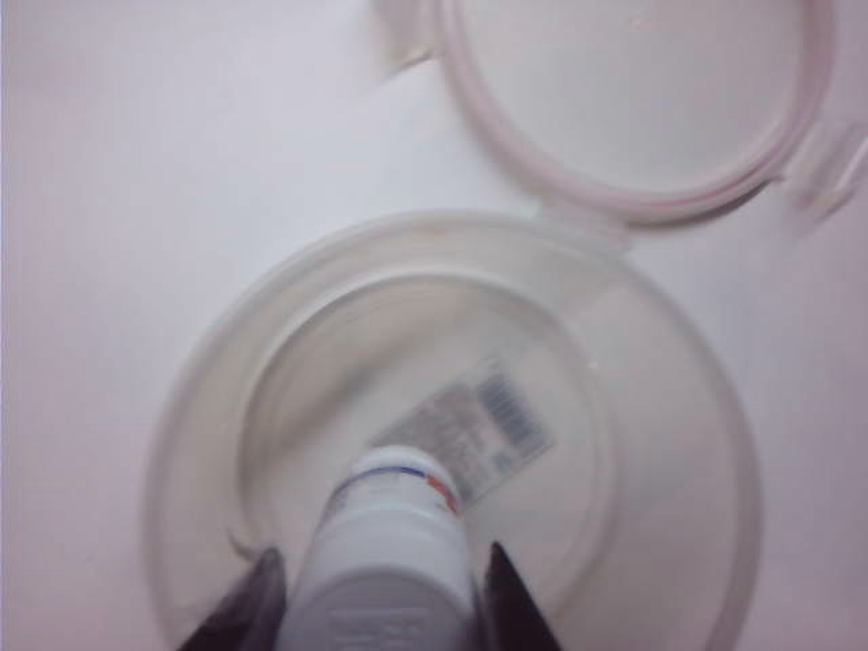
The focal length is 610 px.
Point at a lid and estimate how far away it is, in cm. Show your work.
Pixel: (643, 109)
Edges: (468, 111), (815, 111)
Size in pixels = 815 − 468 = 347 px
Physical size ≈ 13.8 cm
Depth = focal length × physical size / size in pixels = 610 × 13.8 / 347 = 24.3 cm
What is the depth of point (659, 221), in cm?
23.4
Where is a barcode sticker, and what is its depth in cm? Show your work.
Pixel: (478, 426)
Edges: (432, 396), (496, 486)
Size in pixels = √((496 − 432)² + (486 − 396)²) = 110 px
Physical size ≈ 4.0 cm
Depth = focal length × physical size / size in pixels = 610 × 4.0 / 110 = 22.2 cm
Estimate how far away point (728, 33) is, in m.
0.238
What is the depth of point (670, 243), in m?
0.236
